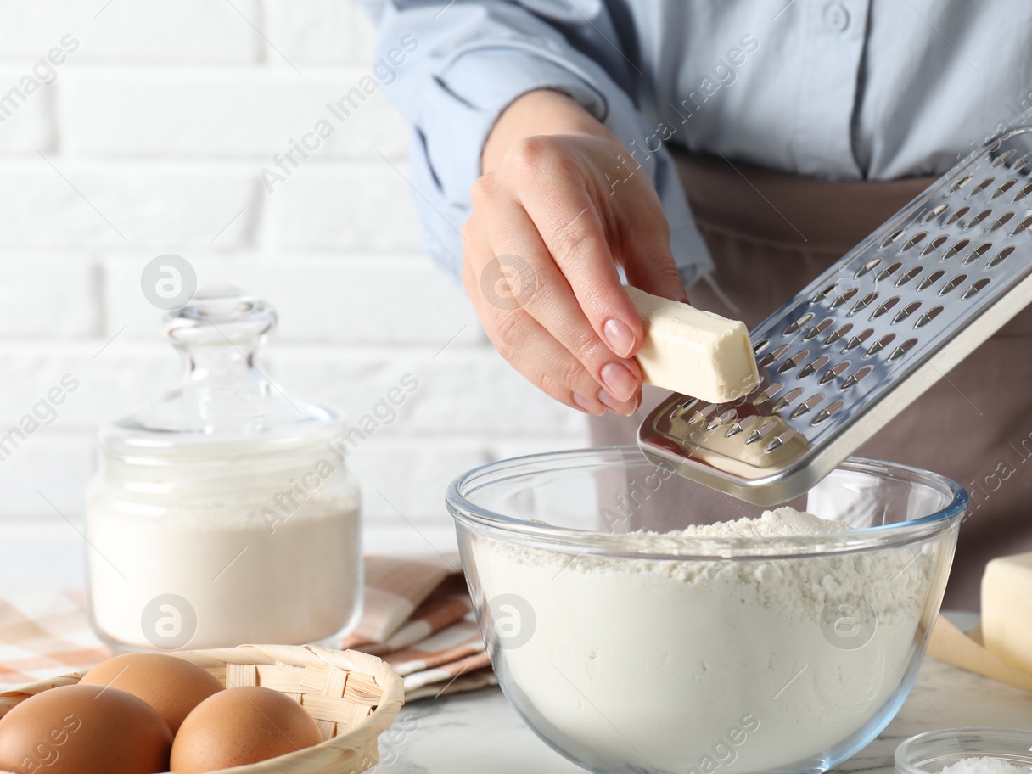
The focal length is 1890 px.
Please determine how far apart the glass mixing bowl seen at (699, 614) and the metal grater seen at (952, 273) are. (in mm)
160 millimetres
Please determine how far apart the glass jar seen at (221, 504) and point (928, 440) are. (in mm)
418 millimetres
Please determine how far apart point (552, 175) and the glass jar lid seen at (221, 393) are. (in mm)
220 millimetres
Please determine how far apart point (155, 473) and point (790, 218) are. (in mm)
380 millimetres
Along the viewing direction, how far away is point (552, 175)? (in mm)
767 millimetres
